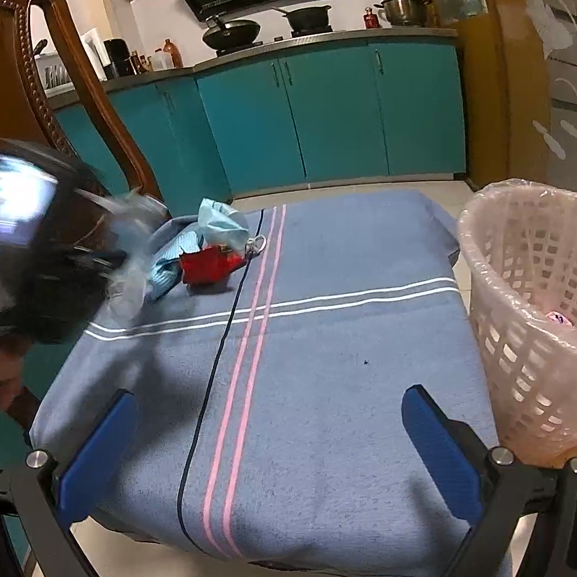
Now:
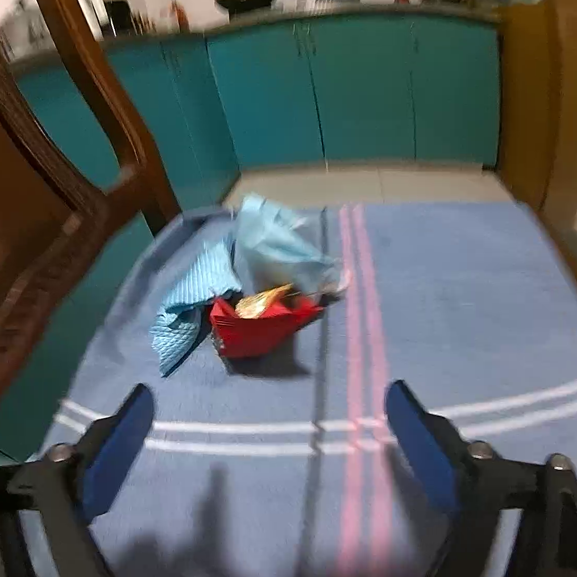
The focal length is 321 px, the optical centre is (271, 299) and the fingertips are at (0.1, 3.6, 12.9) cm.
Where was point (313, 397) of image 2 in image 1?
[234, 300]
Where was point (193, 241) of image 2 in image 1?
[178, 234]
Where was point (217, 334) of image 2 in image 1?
[183, 273]
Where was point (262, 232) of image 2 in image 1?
[211, 217]
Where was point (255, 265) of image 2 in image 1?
[206, 235]
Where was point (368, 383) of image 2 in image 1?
[266, 291]
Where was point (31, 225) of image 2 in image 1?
[78, 218]
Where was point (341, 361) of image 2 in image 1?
[253, 283]
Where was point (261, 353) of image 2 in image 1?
[207, 281]
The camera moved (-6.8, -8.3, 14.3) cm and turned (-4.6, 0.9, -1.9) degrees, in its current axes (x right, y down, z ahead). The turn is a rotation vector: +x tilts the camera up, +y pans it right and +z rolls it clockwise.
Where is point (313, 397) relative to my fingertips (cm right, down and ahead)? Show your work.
In image 1: (234, 300)
Lens distortion: small
With the camera's turn undone = (234, 300) rotated by (4.6, -0.9, 1.9) degrees = (229, 273)
Shift in y = 273 - 397 = -124 px
Pixels from centre = 273 - 299 = -26 px
Depth = (focal length * move down - pixels from centre * move ahead) / shift = (321 * (-8.3) - (-26) * 14.3) / (-124) = (-2664.3 - (-371.8)) / (-124) = -2292.5 / (-124) = 18.5 cm
Right of the camera ≈ 2.5 cm
Down from the camera ≈ 5.9 cm
Offset = (right, down, depth) - fingertips = (2.5, 5.9, 18.5) - (0.1, 3.6, 12.9) = (2.4, 2.3, 5.6) cm
Is that point where the fingertips would close? no
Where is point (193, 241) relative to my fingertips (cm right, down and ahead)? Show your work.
In image 1: (178, 234)
Lens distortion: small
With the camera's turn undone = (178, 234) rotated by (4.6, -0.9, 1.9) degrees = (173, 203)
Shift in y = 203 - 241 = -38 px
Pixels from centre = 203 - 299 = -96 px
Depth = (focal length * move down - pixels from centre * move ahead) / shift = (321 * (-8.3) - (-96) * 14.3) / (-38) = (-2664.3 - (-1372.8)) / (-38) = -1291.5 / (-38) = 34.0 cm
Right of the camera ≈ -8.6 cm
Down from the camera ≈ -6.4 cm
Offset = (right, down, depth) - fingertips = (-8.6, -6.4, 34.0) - (0.1, 3.6, 12.9) = (-8.7, -10.0, 21.1) cm
Is that point where the fingertips would close? no
